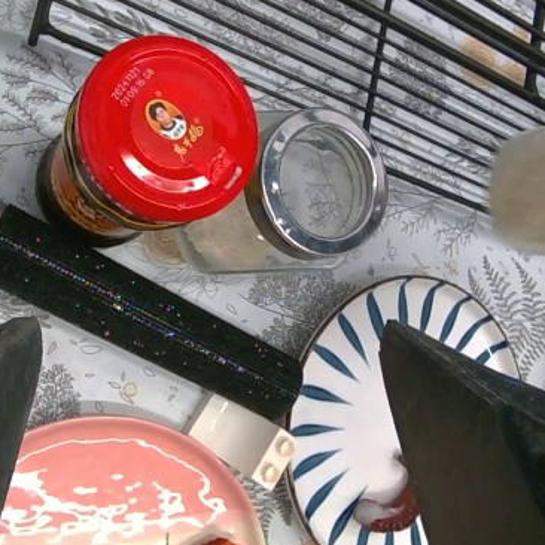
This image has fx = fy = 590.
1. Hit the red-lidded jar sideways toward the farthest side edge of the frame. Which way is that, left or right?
Right.
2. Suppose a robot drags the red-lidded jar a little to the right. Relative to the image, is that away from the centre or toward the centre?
Toward the centre.
